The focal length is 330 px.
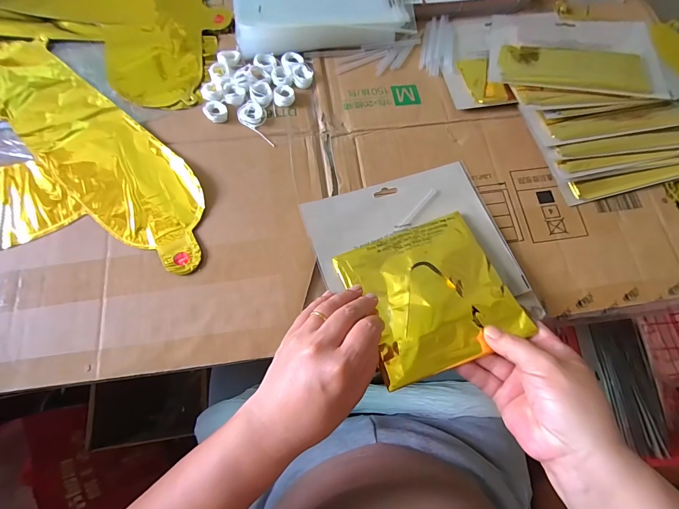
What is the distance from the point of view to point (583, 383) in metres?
0.24

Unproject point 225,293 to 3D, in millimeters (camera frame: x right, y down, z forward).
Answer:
(-116, 40, 337)

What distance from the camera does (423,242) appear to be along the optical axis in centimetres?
33.7

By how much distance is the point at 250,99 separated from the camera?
41.1 cm

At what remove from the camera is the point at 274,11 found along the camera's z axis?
0.43 metres

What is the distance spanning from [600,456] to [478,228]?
214 mm

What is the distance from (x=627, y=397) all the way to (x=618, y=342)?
8.6 cm

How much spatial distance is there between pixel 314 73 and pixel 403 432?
0.47m

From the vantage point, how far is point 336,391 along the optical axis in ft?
0.74

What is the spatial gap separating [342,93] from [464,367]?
348mm

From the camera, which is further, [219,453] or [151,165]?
[151,165]

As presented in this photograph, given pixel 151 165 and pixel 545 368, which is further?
pixel 151 165

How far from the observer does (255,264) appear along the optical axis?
1.138ft

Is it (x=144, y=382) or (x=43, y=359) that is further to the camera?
(x=144, y=382)

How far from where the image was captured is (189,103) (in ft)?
1.36

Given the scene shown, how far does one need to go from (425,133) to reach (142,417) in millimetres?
845

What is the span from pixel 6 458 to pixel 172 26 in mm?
861

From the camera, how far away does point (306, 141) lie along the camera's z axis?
0.40 meters

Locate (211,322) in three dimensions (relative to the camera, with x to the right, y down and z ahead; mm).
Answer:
(-126, 66, 326)

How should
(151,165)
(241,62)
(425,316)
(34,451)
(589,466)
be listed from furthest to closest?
(34,451) > (241,62) > (151,165) > (425,316) > (589,466)

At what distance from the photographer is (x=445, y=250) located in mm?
334

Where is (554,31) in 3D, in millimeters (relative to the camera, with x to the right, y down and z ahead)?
(293, -304, 452)

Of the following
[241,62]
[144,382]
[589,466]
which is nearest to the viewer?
[589,466]
